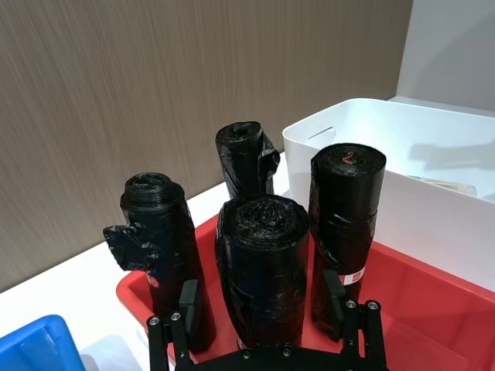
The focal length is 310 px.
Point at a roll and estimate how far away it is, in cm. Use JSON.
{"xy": [261, 229], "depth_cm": 14.0}
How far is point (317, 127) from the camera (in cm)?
42.5
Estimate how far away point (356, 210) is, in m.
0.193
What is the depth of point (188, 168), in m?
0.454
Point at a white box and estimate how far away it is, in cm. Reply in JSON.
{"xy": [438, 226], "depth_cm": 26.3}
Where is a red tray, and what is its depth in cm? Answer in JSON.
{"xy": [437, 316], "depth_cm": 24.0}
